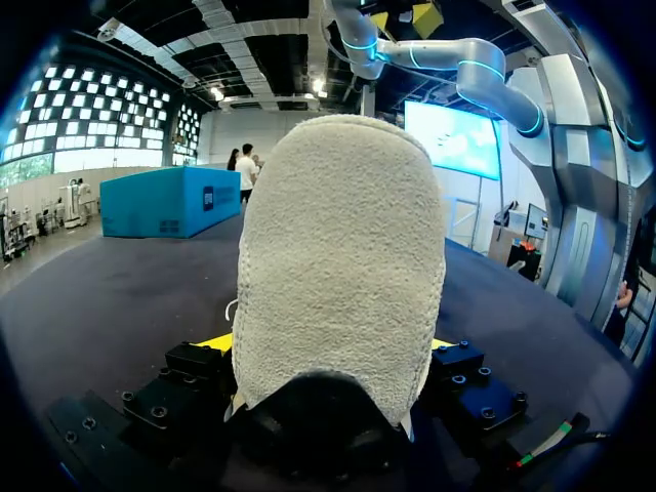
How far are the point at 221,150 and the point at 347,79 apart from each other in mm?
4348

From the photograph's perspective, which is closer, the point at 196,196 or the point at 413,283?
the point at 413,283

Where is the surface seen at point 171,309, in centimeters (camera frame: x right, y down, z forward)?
(-13.8, 5.2, 15.4)

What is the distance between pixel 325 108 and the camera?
6.045 metres

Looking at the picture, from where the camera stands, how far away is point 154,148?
401.8cm

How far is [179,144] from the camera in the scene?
15.624ft

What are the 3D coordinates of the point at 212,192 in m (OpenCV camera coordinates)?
(-0.271, -0.141, 0.455)

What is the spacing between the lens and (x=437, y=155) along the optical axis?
67.70 inches

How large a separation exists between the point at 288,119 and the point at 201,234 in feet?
23.325

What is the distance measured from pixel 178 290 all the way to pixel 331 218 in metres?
0.208

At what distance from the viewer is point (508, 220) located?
2.171 meters

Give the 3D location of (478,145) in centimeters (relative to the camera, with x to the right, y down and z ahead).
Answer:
(148.6, -103.7, 154.2)

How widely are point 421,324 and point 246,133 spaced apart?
7.390 m

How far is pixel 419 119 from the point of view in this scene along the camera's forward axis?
166.4 centimetres

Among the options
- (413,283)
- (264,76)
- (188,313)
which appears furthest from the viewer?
(264,76)

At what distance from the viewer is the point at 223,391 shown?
0.204 ft

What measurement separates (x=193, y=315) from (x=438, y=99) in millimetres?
5204

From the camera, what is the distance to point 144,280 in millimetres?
188

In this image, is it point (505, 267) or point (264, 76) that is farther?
point (264, 76)

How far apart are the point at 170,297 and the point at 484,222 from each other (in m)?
3.752

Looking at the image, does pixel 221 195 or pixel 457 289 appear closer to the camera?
pixel 457 289

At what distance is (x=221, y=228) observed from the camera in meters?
0.461

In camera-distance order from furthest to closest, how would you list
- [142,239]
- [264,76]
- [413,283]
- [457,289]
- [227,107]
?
[227,107] > [264,76] > [142,239] > [457,289] > [413,283]
